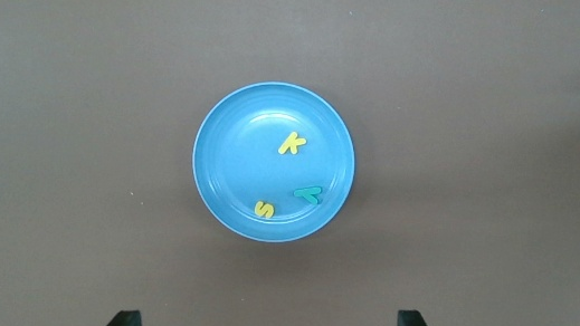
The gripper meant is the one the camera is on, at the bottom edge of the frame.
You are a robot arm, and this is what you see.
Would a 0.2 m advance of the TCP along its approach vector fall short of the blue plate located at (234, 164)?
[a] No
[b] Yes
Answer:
b
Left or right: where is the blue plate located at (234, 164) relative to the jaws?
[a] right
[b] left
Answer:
b
